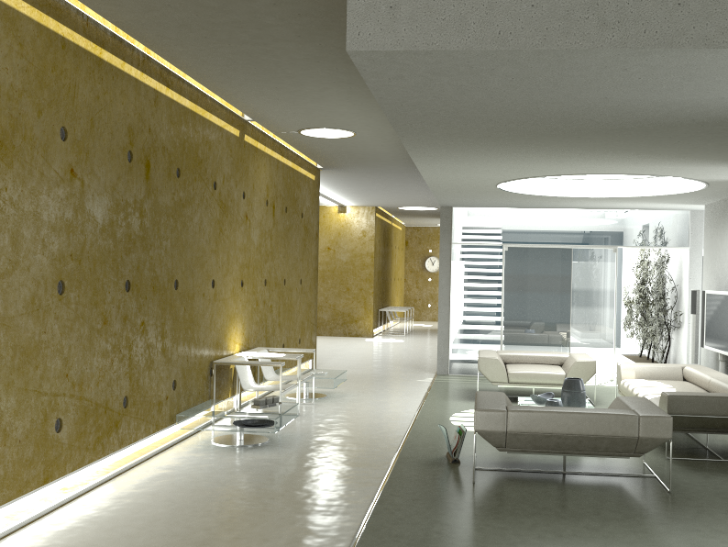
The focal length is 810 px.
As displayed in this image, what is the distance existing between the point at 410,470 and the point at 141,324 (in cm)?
247

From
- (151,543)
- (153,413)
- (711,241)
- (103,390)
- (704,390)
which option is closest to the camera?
(151,543)

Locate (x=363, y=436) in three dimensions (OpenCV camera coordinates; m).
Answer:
(0.00, 1.59, 7.93)

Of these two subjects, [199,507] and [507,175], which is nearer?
[199,507]

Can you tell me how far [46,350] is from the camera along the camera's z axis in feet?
17.2

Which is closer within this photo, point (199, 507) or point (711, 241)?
point (199, 507)

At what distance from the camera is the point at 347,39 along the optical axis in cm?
411

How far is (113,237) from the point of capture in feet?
20.1

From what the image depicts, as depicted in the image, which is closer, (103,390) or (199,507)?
(199,507)

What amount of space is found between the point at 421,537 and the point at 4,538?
2.44m

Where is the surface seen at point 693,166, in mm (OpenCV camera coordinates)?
(3210, -1041, 7793)

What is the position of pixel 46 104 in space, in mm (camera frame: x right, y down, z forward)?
(-1979, -1054, 5188)

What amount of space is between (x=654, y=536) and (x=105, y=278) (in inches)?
163

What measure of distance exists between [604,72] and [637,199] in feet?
23.6

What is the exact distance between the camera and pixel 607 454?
20.3ft

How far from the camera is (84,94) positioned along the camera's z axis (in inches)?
223

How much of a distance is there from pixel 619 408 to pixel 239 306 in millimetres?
4474

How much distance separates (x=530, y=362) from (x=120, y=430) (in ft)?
20.1

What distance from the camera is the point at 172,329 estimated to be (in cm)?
732

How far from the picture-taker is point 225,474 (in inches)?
250

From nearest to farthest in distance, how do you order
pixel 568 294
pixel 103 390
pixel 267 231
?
pixel 103 390 → pixel 267 231 → pixel 568 294

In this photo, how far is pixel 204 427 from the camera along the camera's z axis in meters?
7.35

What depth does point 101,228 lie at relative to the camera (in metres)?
5.94
